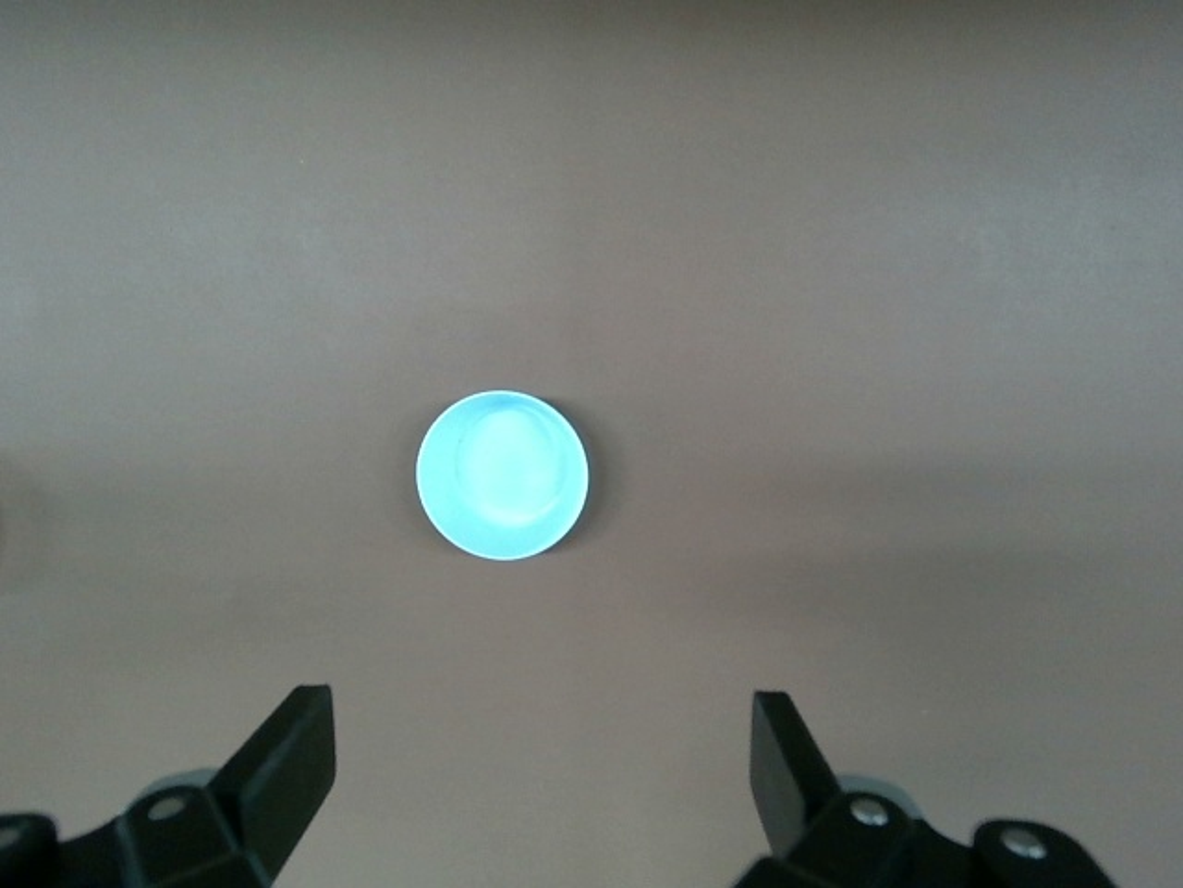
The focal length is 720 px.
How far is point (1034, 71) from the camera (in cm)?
48.8
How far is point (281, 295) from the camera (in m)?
0.52
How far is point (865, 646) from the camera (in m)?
0.55
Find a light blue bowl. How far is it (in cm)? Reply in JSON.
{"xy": [503, 461], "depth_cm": 53.5}
